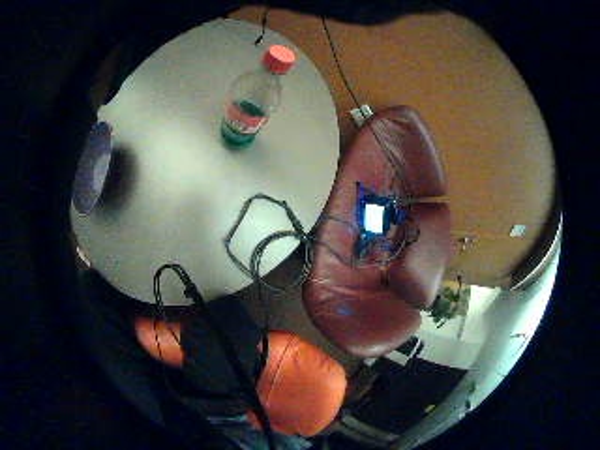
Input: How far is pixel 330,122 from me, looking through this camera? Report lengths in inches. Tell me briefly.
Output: About 15.7 inches.
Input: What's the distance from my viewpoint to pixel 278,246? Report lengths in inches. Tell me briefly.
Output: 13.1 inches.
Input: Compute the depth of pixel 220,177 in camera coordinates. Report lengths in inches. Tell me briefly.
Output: Looks like 9.9 inches.
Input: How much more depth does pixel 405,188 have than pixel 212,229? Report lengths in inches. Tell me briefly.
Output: Around 16.5 inches deeper.
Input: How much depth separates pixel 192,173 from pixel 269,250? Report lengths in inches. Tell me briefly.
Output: Approximately 4.1 inches.
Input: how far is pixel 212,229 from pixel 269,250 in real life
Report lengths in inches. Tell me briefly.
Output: Roughly 5.2 inches in a straight line.
